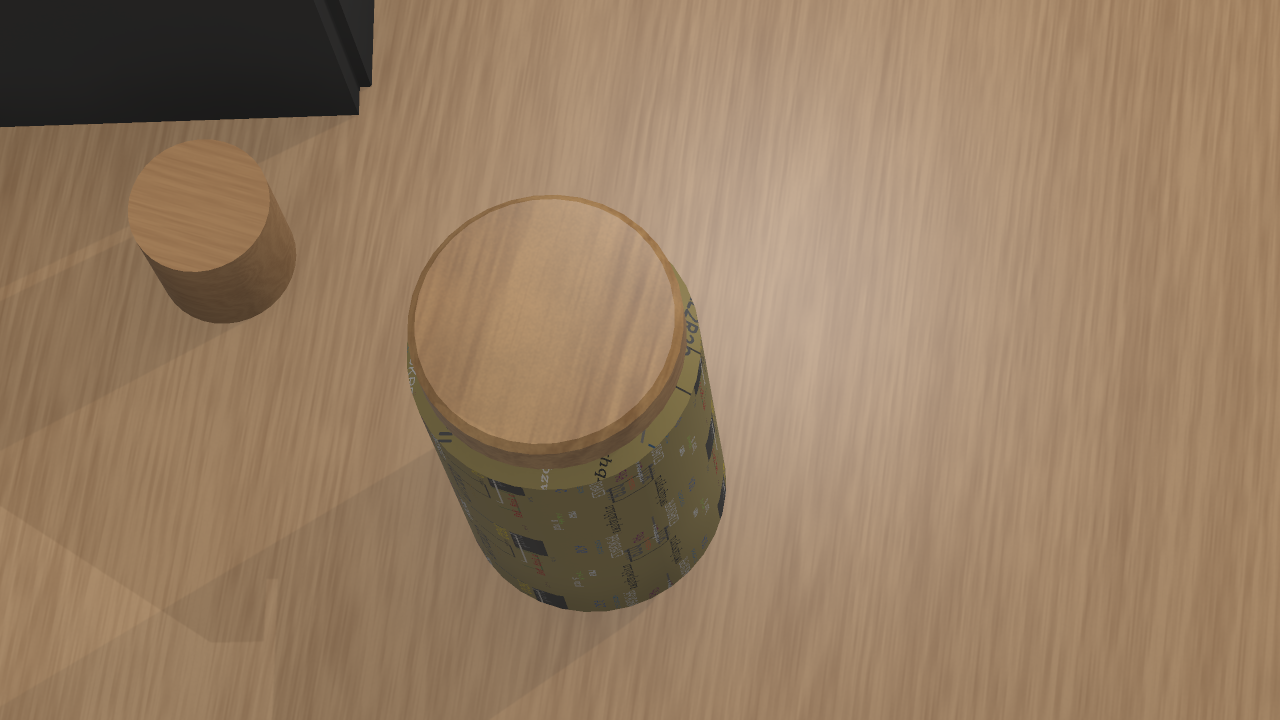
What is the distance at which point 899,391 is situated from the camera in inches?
35.15

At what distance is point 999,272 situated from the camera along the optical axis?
90.3 centimetres

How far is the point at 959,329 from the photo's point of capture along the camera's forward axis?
89.8 cm

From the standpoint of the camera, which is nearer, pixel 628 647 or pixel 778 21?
pixel 628 647

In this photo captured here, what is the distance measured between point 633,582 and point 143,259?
182 mm

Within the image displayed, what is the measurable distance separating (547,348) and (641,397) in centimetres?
2.6

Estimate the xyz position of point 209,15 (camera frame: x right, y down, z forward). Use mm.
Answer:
(-118, -94, 875)

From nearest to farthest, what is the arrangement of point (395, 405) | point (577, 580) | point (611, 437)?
1. point (611, 437)
2. point (577, 580)
3. point (395, 405)

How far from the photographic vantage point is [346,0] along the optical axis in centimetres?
89.9

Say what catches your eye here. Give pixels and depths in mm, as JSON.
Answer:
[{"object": "jar", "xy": [569, 401], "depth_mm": 756}]

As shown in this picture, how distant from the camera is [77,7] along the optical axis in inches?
34.27

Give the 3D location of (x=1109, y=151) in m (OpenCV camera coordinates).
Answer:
(0.134, -0.059, 0.913)

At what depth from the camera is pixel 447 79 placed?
93.8 cm

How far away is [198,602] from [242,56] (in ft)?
0.503

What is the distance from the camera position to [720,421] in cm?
89.4

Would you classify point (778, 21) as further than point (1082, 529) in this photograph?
Yes

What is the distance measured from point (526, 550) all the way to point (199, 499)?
12.0 cm

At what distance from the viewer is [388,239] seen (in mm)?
922
